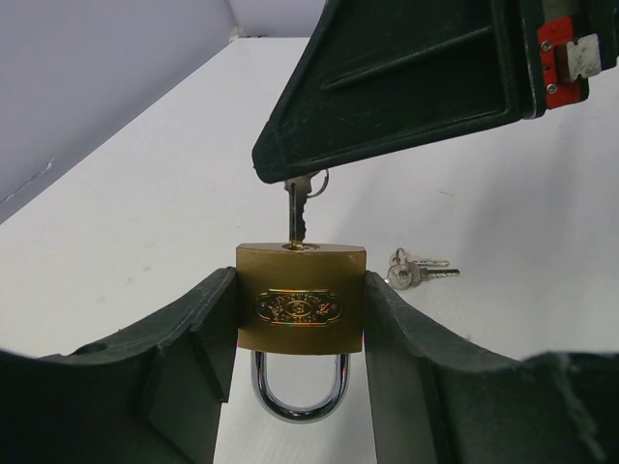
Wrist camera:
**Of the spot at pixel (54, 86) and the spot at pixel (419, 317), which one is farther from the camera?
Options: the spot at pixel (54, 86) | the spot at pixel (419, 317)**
the spot at pixel (54, 86)

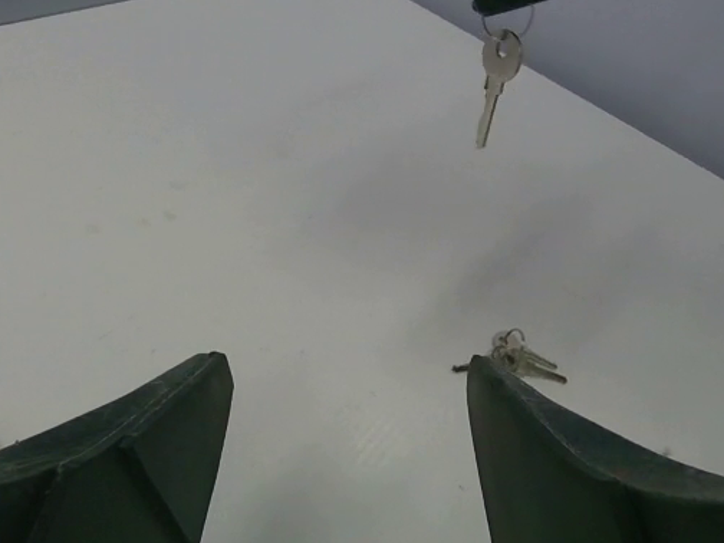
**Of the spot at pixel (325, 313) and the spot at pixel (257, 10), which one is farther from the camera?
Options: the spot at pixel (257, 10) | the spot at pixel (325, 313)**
the spot at pixel (257, 10)

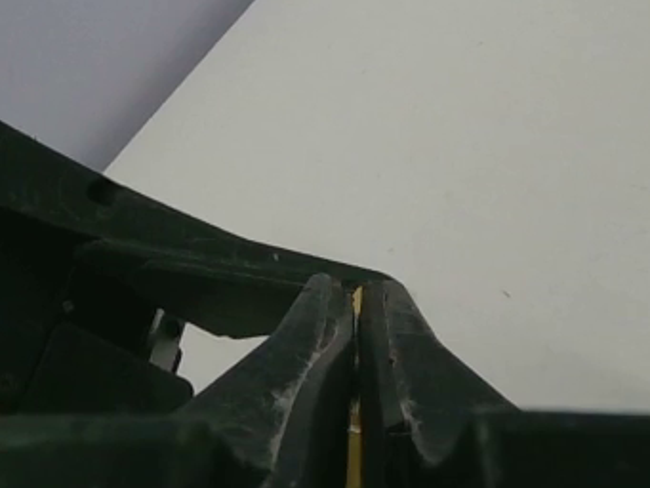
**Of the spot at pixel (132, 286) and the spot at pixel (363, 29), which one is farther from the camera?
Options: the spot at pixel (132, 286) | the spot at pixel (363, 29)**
the spot at pixel (363, 29)

